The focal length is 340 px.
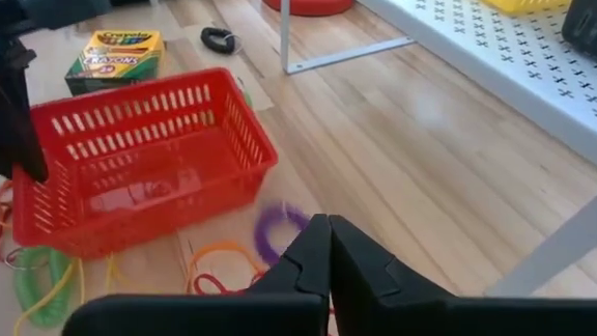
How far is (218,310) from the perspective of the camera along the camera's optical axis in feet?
0.111

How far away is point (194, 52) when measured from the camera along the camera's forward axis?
0.417 metres

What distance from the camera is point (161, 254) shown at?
0.237 meters

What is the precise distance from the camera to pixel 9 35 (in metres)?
0.178

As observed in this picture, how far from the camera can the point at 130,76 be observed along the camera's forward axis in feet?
1.086

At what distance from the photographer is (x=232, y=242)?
0.246 metres

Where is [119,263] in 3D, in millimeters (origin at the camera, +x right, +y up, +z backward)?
(-123, -66, -231)

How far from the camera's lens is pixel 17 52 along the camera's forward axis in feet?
0.609

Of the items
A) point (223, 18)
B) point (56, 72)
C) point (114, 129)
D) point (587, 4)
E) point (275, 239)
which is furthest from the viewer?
point (223, 18)

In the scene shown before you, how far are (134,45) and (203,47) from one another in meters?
0.085

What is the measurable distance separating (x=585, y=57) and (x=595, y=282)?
0.542 ft

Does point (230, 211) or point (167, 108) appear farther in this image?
point (167, 108)

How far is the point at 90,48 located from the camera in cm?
36.0

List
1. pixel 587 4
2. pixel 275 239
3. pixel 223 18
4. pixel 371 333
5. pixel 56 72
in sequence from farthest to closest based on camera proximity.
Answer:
pixel 223 18 > pixel 56 72 > pixel 275 239 > pixel 587 4 > pixel 371 333

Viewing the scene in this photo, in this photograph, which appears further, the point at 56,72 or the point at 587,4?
the point at 56,72

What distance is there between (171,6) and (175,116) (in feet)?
0.951

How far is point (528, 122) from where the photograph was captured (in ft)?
1.166

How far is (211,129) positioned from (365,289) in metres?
0.278

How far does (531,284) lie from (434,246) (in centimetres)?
7.0

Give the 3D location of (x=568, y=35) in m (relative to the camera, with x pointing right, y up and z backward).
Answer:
(0.144, 0.070, -0.176)

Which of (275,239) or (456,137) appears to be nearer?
(275,239)

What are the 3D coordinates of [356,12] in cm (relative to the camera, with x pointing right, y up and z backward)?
(8.8, 23.8, -51.5)

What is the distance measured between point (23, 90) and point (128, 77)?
131 mm
